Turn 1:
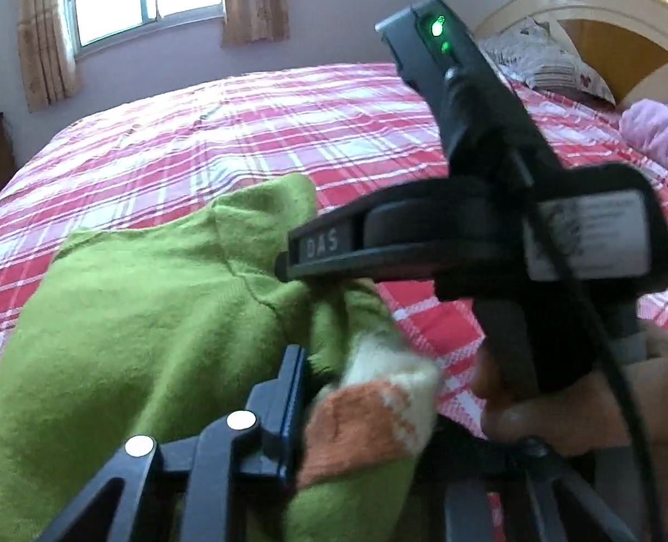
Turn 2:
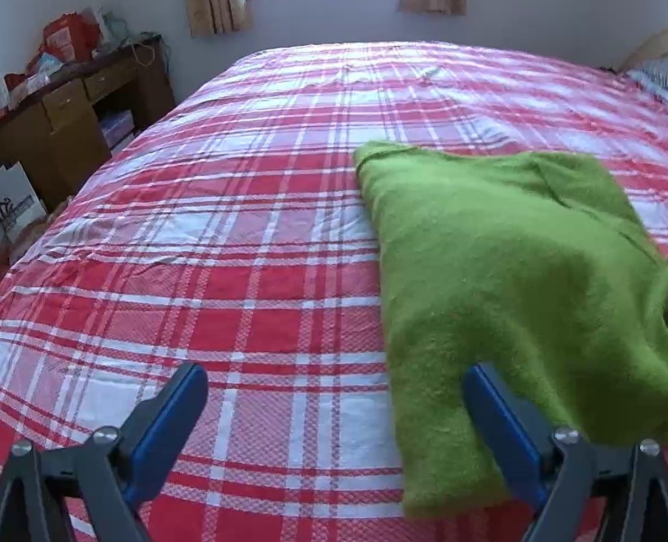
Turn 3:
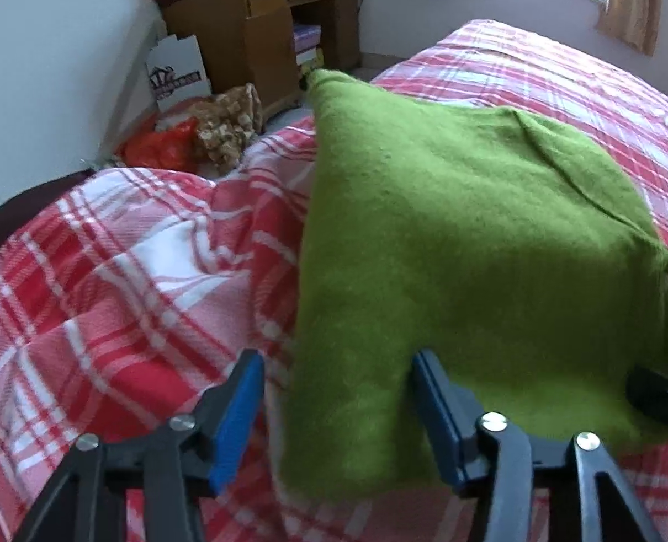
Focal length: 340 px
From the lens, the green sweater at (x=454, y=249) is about 4.9 inches away.
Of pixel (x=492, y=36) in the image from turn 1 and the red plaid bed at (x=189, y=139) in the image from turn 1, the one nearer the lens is the red plaid bed at (x=189, y=139) in the image from turn 1.
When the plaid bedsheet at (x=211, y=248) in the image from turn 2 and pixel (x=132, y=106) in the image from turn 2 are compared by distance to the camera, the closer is the plaid bedsheet at (x=211, y=248) in the image from turn 2.
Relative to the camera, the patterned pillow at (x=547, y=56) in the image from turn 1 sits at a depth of 31.8 inches.
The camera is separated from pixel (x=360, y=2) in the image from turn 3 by 67.2 inches.
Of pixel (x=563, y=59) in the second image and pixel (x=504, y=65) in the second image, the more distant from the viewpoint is pixel (x=563, y=59) in the second image.
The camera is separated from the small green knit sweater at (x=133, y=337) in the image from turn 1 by 5.8 inches.
